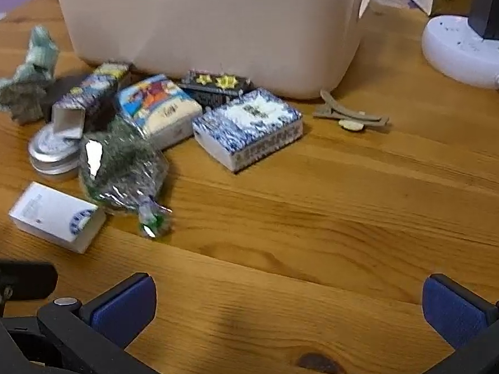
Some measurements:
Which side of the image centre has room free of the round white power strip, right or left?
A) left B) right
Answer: A
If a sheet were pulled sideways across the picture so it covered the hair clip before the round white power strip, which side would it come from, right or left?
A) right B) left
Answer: B
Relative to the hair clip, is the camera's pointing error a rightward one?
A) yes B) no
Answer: B
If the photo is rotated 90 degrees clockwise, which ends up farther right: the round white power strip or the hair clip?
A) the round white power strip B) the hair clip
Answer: A
